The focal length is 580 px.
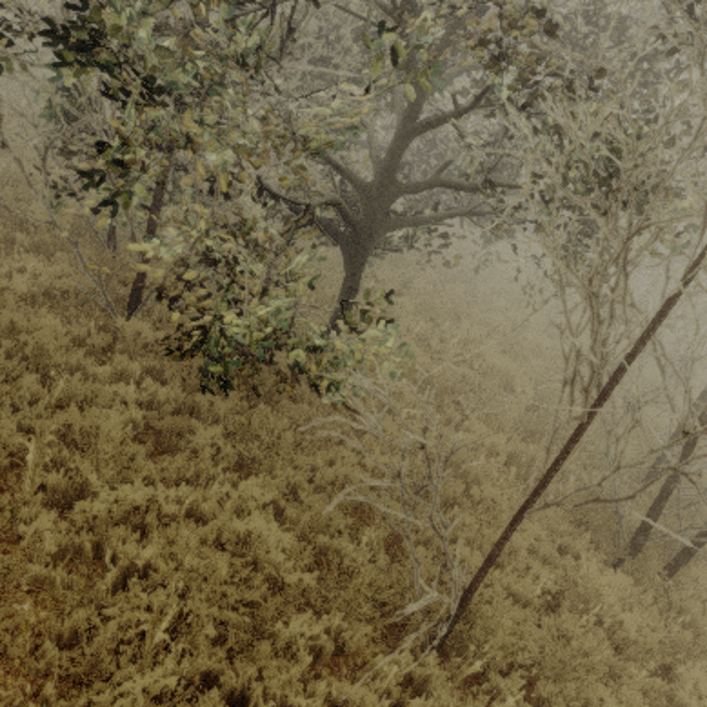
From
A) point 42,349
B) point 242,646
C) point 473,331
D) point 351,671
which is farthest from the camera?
point 473,331

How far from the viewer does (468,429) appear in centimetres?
951

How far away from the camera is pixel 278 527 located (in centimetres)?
582

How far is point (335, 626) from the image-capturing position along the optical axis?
5228 mm

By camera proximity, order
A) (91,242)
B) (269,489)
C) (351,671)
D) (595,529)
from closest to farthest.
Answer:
(351,671) < (269,489) < (595,529) < (91,242)

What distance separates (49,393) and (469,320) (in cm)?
1023

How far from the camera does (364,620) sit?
16.6 ft

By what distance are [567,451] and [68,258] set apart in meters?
8.01

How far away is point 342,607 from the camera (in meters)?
5.39

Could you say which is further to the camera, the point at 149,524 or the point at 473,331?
the point at 473,331

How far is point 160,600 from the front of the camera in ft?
15.1

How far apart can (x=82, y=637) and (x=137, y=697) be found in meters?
0.71

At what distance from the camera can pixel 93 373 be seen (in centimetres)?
708

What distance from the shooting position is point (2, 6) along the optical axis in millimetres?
4937

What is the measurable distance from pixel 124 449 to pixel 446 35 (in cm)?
651

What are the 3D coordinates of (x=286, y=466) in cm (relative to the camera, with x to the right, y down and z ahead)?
(-79, 131, 683)

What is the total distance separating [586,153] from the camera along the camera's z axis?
3.72 meters

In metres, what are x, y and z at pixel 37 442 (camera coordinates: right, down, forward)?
(-2.80, 0.78, 5.15)

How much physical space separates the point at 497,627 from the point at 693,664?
266cm

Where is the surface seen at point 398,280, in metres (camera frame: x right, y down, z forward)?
(1.20, -1.94, 15.36)

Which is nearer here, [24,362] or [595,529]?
[24,362]

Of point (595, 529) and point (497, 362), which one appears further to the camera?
point (497, 362)

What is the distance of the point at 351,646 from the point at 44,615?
248 centimetres
